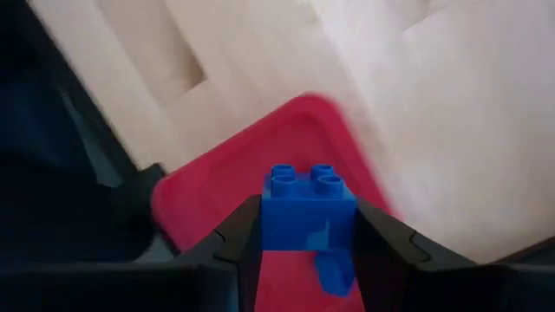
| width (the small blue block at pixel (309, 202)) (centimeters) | 3 |
